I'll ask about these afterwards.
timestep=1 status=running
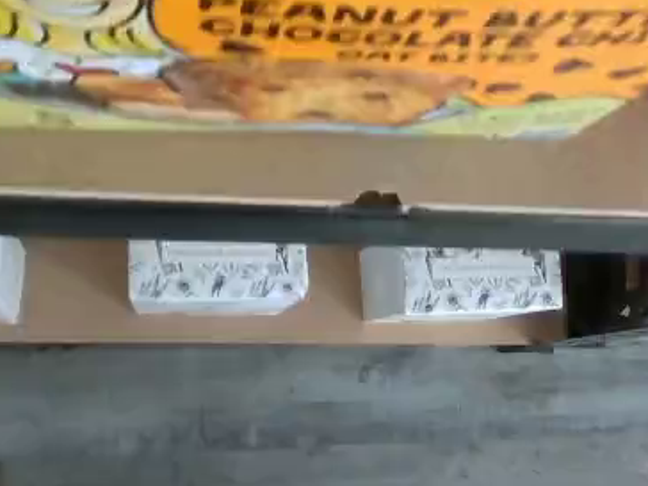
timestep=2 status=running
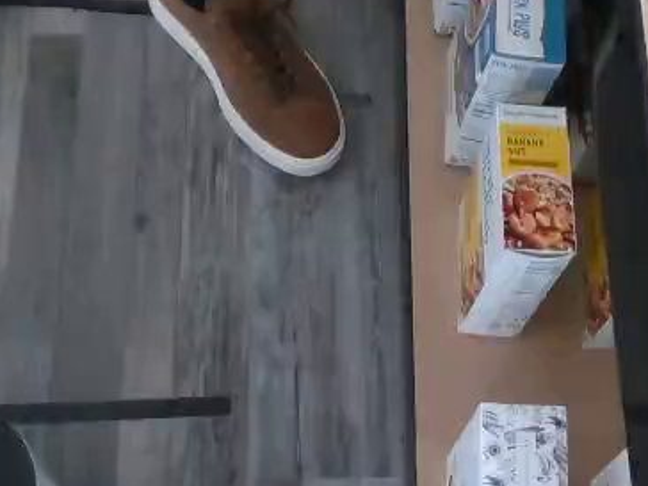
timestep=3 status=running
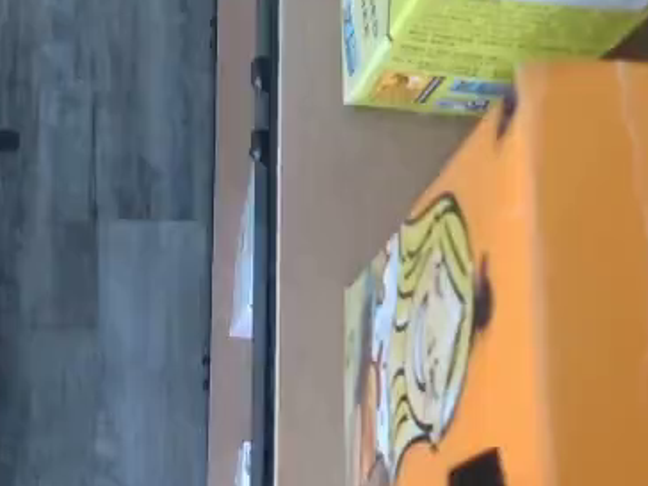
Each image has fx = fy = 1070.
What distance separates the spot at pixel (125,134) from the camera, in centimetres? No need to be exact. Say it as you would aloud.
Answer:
One hundred one centimetres.
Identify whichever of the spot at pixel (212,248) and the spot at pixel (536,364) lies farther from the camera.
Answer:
The spot at pixel (212,248).
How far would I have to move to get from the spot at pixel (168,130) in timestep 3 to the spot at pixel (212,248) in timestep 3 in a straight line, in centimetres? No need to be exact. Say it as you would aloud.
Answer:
Twelve centimetres.
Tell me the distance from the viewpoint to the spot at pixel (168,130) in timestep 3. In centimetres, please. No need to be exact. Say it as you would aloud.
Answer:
One hundred two centimetres.
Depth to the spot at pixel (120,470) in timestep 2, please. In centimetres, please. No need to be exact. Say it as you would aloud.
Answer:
One hundred one centimetres.
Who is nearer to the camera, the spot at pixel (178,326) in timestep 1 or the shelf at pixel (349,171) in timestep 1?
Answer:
The shelf at pixel (349,171) in timestep 1.
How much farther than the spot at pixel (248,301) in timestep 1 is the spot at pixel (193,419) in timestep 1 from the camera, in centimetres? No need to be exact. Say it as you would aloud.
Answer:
Twenty-two centimetres.
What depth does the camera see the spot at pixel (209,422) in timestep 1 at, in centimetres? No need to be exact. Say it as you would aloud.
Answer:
Ninety-nine centimetres.
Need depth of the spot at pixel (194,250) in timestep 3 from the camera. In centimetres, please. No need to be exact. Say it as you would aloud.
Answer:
One hundred centimetres.
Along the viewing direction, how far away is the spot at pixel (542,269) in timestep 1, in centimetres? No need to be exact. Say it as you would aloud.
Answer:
Seventy-nine centimetres.
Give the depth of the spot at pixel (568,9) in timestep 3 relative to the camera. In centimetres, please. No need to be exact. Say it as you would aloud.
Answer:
Twenty-one centimetres.
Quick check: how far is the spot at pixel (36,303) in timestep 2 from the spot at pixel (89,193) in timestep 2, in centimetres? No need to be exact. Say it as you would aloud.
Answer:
Twelve centimetres.
